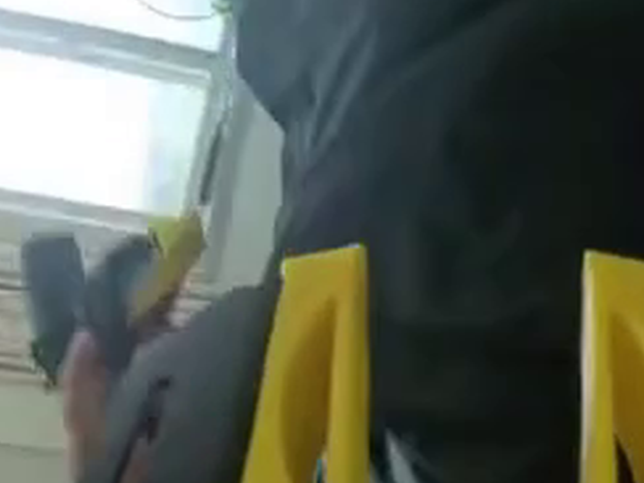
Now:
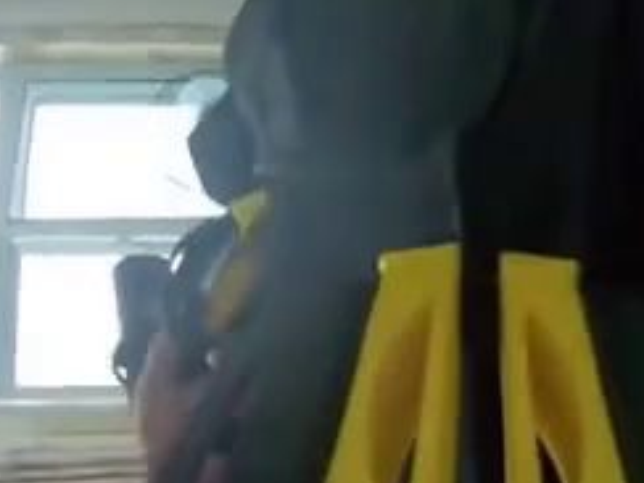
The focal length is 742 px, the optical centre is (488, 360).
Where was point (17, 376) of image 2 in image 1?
out of view
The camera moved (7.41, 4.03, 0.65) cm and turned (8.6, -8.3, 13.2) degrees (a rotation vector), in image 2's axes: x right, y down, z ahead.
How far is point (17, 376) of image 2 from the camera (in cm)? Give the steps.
Same point in image 1: out of view, so can't triangulate
Depth ≈ 308.8 cm
